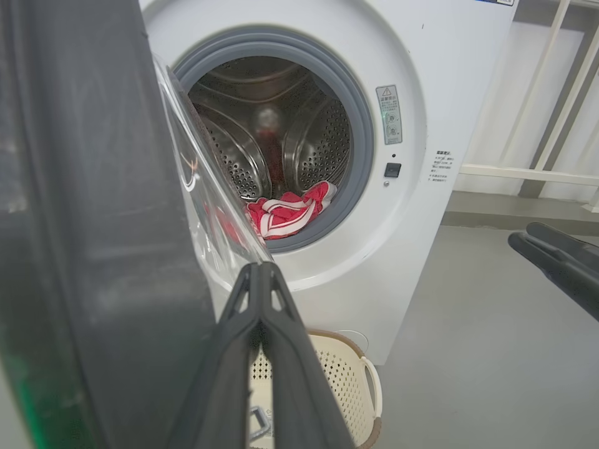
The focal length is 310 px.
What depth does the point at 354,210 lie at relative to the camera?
51.7 cm

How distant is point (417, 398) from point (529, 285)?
2.312 feet

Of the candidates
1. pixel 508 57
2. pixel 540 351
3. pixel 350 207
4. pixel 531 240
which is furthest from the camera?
pixel 508 57

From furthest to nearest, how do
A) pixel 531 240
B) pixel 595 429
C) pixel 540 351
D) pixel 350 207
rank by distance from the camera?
pixel 540 351 → pixel 595 429 → pixel 350 207 → pixel 531 240

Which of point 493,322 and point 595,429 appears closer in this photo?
point 595,429

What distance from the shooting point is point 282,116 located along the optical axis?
780mm

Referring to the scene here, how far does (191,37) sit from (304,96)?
40.1 cm

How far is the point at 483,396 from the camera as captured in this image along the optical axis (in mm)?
681

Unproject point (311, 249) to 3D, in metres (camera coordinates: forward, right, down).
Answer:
(0.546, 0.020, 0.045)

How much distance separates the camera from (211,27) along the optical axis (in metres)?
0.380

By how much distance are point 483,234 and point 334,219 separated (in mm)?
1153

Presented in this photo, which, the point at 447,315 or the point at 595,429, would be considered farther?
the point at 447,315

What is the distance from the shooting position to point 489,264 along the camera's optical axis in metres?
1.174

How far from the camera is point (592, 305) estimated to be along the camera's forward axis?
0.673 feet

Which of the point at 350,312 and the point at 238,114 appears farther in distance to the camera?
the point at 238,114

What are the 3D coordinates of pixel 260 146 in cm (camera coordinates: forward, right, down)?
(81.4, -10.4, -20.6)

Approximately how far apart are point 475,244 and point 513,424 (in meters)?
0.813

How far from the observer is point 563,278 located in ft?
0.706

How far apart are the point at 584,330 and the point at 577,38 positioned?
124.7 centimetres

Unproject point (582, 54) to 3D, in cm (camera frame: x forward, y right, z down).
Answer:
(137.7, 121.9, -73.5)

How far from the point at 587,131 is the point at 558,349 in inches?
49.33

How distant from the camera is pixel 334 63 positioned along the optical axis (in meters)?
0.408

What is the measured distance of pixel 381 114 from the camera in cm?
44.6
